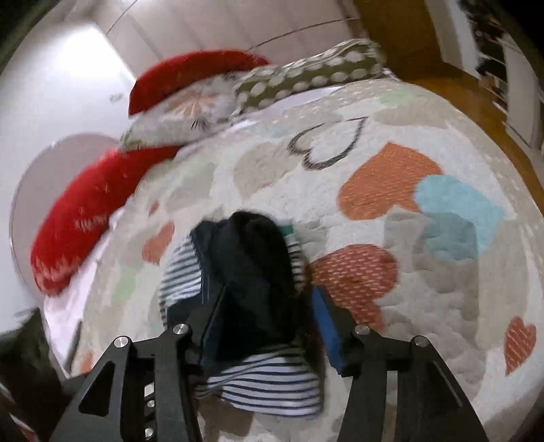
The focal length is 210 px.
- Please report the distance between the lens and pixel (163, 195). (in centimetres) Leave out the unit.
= 42.6
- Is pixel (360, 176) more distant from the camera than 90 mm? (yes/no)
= yes
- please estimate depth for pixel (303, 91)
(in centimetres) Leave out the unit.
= 42.6
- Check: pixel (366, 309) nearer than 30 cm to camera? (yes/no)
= yes
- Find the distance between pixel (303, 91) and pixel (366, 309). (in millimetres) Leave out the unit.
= 505
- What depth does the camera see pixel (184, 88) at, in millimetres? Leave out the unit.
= 567
